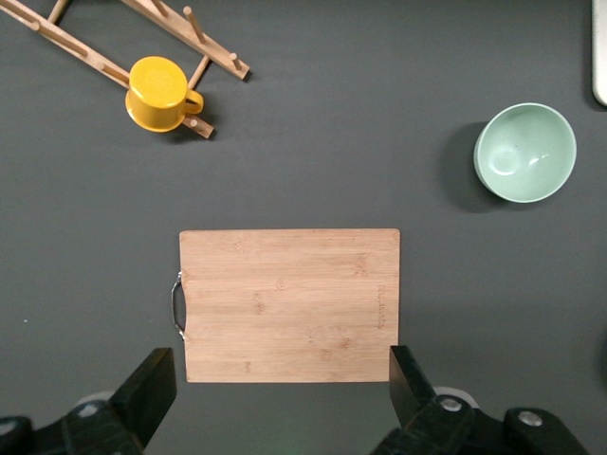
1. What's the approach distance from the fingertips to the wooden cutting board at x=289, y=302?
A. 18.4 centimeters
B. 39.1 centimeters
B.
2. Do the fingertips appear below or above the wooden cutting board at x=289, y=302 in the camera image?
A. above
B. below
B.
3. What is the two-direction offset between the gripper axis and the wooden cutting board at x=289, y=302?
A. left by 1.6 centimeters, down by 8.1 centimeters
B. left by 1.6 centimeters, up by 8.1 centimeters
A.
